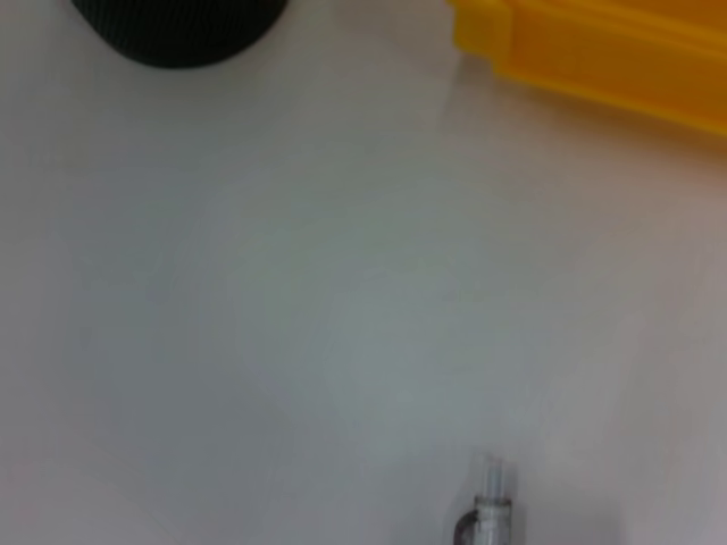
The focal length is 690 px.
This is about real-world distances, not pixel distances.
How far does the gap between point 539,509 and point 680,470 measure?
4.3 cm

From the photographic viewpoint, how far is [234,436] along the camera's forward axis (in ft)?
0.697

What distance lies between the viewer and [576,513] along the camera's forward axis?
0.202 metres

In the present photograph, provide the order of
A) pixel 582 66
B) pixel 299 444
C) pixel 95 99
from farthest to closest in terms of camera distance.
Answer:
1. pixel 95 99
2. pixel 299 444
3. pixel 582 66

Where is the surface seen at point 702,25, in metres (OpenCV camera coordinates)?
(0.109, -0.082, 0.228)

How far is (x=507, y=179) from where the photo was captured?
22.4cm

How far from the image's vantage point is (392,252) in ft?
0.726

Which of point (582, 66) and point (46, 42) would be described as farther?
point (46, 42)

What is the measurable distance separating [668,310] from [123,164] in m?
0.182

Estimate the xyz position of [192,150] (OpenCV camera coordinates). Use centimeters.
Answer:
(-6.0, -4.2, 23.2)

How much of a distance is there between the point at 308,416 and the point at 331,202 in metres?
0.069

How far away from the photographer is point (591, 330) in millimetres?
212

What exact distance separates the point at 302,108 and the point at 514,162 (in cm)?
7.3

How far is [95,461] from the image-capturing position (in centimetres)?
21.3

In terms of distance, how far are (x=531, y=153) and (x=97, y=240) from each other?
0.145m

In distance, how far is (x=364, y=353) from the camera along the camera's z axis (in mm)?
215

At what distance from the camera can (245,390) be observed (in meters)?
0.215

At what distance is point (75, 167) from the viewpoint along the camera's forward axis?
0.767 feet

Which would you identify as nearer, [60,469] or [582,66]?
[582,66]

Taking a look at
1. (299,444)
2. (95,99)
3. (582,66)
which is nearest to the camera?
(582,66)

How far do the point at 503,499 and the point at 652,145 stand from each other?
0.121 metres

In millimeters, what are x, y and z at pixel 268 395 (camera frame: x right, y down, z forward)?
(-32, 38, 214)

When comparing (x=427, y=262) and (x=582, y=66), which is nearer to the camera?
(x=582, y=66)
